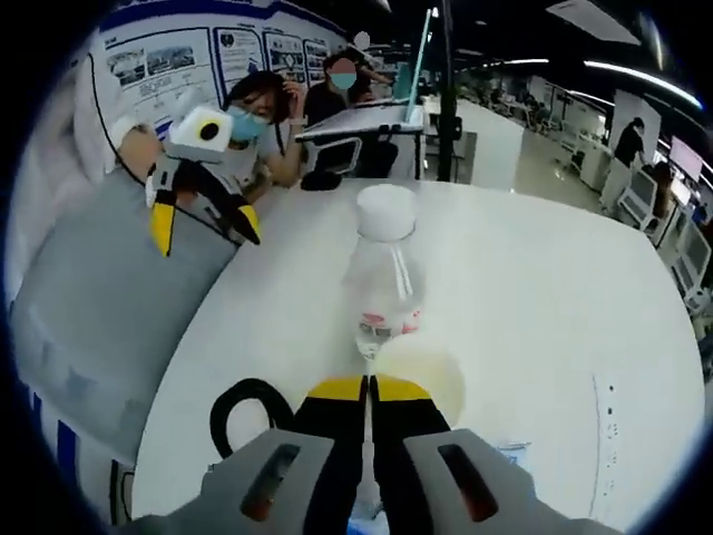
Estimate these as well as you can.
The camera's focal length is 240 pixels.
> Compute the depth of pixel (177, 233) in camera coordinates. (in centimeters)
about 29.1 centimeters
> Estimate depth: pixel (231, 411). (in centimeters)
about 19.7 centimeters
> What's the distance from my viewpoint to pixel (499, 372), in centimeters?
about 21.6 centimeters
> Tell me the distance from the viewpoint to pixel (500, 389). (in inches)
about 8.0 inches
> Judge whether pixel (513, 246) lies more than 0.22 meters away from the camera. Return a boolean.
true
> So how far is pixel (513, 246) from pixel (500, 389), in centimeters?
about 25.5 centimeters
